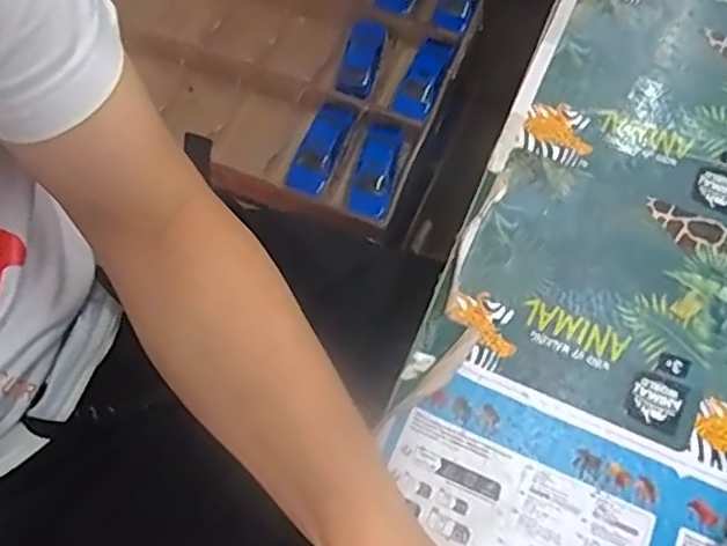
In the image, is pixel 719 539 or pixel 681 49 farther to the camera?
pixel 681 49

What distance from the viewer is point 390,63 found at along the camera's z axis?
94.2 centimetres

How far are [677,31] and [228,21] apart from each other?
25.46 inches

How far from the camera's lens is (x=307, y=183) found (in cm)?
86.4

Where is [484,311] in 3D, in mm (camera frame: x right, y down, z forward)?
(68, 22, 397)

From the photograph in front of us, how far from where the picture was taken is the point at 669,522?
35.5 cm

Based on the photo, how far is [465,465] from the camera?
1.197ft

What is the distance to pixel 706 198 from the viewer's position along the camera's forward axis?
1.397 ft

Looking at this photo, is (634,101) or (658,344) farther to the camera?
(634,101)

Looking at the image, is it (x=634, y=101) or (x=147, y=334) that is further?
(x=634, y=101)

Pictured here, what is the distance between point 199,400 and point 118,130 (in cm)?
13.7

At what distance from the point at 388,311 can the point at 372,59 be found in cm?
47.7

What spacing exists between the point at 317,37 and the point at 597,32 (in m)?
0.577

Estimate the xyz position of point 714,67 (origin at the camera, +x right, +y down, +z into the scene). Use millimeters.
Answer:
(231, -135, 467)

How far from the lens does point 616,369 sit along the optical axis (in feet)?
1.270

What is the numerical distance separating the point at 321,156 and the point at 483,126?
1.856 feet

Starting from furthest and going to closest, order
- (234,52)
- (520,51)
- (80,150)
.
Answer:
(520,51) → (234,52) → (80,150)

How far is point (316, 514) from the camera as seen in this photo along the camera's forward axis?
299mm

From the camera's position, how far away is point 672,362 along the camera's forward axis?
1.269 feet

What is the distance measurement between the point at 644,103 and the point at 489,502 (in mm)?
269

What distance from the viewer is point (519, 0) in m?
1.241

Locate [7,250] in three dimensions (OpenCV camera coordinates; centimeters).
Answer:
(-20.1, -1.3, 40.2)

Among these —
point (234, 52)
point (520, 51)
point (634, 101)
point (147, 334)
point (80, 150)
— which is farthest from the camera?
point (520, 51)
